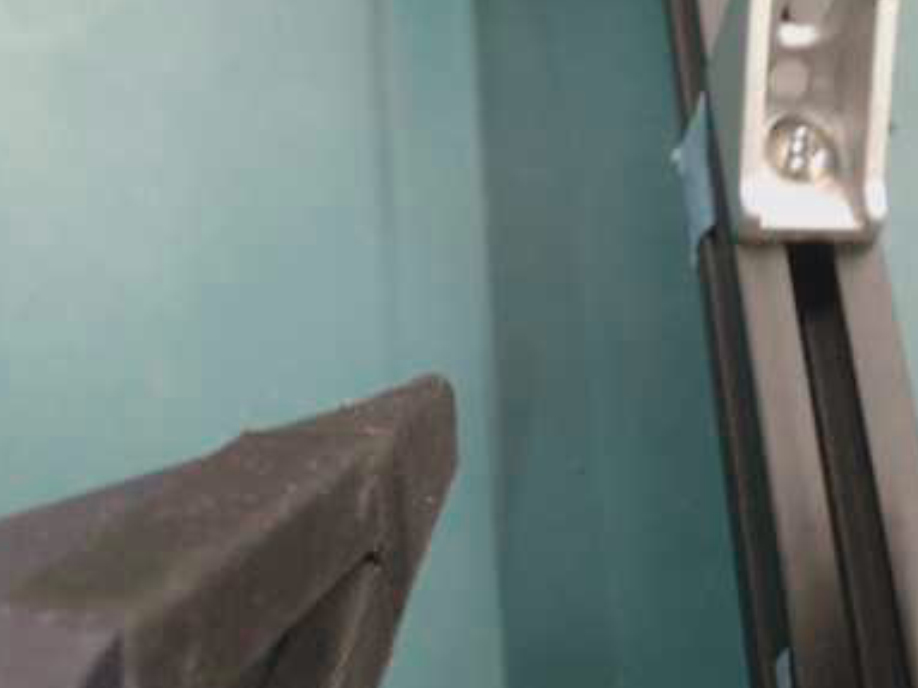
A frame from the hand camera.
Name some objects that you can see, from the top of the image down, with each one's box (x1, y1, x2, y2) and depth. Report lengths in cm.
1. blue tape piece: [674, 93, 714, 264], 20.9 cm
2. metal screw: [767, 117, 837, 182], 19.2 cm

